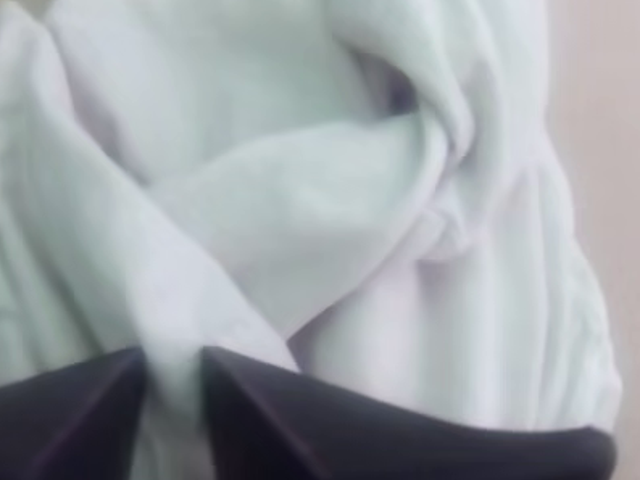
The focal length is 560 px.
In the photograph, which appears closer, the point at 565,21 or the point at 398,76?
the point at 398,76

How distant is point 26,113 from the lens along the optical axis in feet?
0.43

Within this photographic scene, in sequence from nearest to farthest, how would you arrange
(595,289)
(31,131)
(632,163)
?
(31,131)
(595,289)
(632,163)

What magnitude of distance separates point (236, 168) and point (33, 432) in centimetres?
8.8

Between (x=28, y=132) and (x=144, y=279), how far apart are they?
0.06m

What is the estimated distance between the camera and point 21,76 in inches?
5.33

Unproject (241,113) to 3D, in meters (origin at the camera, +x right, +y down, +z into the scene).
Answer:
(-0.022, -0.037, 0.158)

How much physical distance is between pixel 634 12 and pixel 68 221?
27.6cm

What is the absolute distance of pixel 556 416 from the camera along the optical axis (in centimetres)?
16.4

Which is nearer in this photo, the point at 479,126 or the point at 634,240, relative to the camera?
the point at 479,126

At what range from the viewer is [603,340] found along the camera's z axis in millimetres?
178

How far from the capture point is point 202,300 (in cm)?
11.7

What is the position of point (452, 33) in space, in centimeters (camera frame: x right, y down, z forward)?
(3.9, -5.5, 14.3)

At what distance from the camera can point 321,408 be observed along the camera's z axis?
0.223ft

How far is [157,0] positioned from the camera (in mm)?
163

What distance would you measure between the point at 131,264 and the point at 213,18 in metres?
0.09

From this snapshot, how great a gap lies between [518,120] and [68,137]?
0.12 metres

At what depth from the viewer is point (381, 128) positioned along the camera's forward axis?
0.458 feet

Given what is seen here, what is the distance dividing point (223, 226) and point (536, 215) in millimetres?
107

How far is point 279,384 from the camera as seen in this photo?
7.7cm

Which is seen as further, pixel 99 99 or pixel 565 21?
pixel 565 21

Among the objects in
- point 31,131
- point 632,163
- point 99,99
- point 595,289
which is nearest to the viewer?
point 31,131

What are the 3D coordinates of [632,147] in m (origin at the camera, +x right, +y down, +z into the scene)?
(0.141, -0.037, 0.214)
